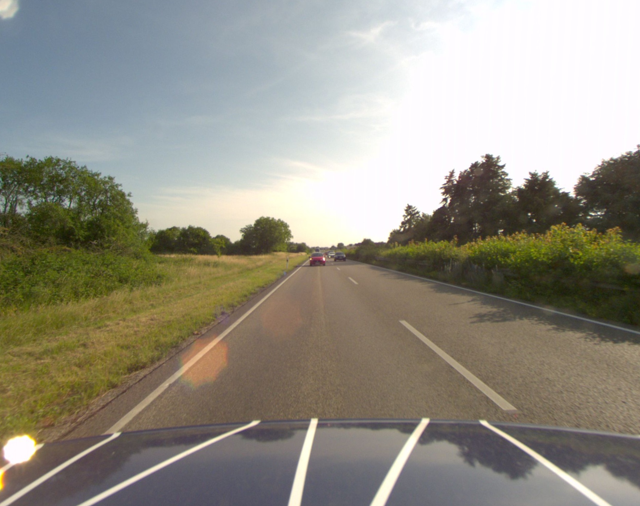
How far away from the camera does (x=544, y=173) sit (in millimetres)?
43524

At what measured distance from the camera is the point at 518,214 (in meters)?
42.4

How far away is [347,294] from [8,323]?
9583 millimetres

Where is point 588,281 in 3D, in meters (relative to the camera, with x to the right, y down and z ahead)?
(6.20, 0.67, 7.69)

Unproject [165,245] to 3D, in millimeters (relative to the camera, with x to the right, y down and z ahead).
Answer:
(-37096, -1621, 78161)

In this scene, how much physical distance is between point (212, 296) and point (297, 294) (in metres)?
3.27

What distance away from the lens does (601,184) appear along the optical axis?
34548 mm

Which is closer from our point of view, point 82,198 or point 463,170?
point 82,198

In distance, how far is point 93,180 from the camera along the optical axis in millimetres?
26222

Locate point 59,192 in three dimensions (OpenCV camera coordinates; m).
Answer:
(-19.65, -4.55, 24.46)

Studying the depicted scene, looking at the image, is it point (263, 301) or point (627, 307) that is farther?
point (263, 301)

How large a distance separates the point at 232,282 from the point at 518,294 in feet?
53.0

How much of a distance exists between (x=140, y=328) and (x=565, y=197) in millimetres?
43971

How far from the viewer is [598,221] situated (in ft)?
108

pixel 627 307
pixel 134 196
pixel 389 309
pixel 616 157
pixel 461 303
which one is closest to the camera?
pixel 627 307

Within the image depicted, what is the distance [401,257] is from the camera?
25846mm

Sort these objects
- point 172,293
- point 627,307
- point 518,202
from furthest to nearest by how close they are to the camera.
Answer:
1. point 518,202
2. point 172,293
3. point 627,307

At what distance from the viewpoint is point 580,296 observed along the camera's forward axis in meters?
8.05

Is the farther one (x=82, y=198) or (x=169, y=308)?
(x=82, y=198)

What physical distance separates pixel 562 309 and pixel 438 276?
25.1 ft

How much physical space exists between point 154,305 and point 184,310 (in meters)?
2.97

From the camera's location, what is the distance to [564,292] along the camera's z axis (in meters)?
8.68

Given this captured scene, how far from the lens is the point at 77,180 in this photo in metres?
25.2
